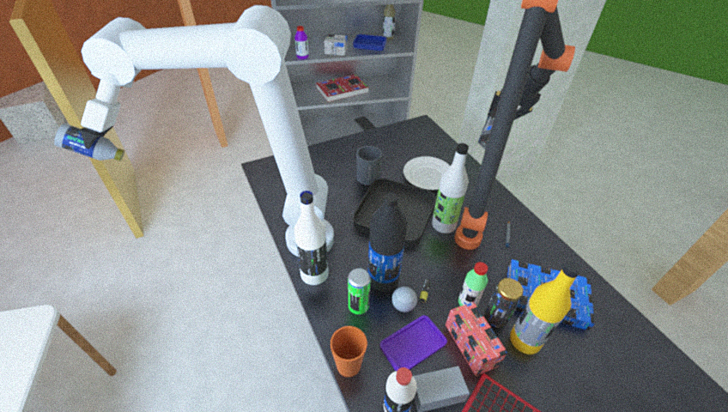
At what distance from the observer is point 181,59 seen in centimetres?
82.5

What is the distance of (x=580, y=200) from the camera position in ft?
7.554

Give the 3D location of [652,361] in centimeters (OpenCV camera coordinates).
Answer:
(69.2, 37.3, 96.2)

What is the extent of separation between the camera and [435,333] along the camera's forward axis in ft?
3.270

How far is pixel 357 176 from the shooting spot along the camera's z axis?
1387mm

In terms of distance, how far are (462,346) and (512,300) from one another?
162 millimetres

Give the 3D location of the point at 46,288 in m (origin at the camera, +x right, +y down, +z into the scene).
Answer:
(-1.430, 0.374, 1.810)

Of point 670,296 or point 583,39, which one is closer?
point 670,296

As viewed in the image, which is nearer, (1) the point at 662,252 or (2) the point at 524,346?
(2) the point at 524,346

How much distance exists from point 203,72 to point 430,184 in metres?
1.537

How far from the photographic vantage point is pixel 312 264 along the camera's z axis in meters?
1.028

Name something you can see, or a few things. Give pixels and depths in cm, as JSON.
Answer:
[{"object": "cup", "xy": [348, 348], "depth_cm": 93.9}, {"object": "box", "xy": [439, 389], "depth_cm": 85.6}, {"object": "bottle", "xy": [311, 242], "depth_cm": 96.6}]

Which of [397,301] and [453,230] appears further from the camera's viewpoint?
[453,230]

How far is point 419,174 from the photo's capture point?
4.667 ft

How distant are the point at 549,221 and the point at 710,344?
2.744 feet

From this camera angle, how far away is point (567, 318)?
3.316 feet

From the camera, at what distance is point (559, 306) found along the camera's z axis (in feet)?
2.721

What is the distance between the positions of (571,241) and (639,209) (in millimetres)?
538
